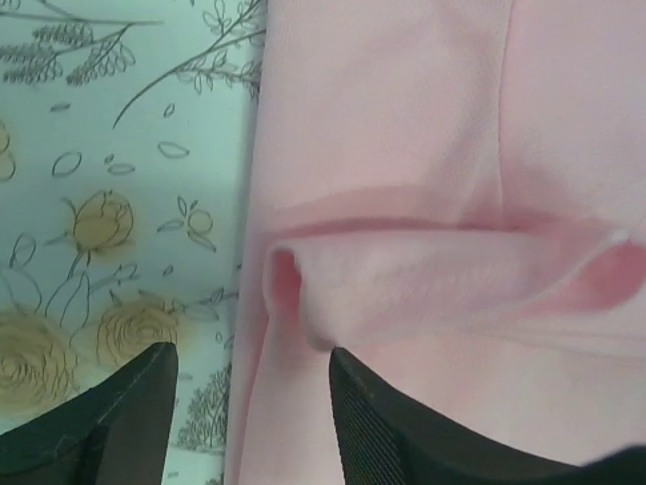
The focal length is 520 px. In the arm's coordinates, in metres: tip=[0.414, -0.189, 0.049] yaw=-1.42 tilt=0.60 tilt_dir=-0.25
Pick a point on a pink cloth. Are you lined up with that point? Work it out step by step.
Pink cloth: at (469, 209)
Where the gripper would land if it went straight down: (225, 319)
Offset right in the image ≈ 0.084 m
Offset up in the image ≈ 0.036 m
Image right, in the arm's axes = (cos(yaw), sin(yaw)) = (cos(-1.42), sin(-1.42)) = (0.150, -0.989)
Image up, in the arm's axes = (-sin(yaw), cos(yaw)) = (0.989, 0.150)
Move = offset right × image right + offset up × image up = 0.084 × (0.150, -0.989) + 0.036 × (0.989, 0.150) = (0.048, -0.078) m
Target = tip + move = (0.414, -0.189) + (0.048, -0.078) = (0.462, -0.267) m
Length of the move = √(0.048² + (-0.078)²) = 0.092 m
Lined up (within 0.02 m)? 0.092 ≥ 0.02, so no
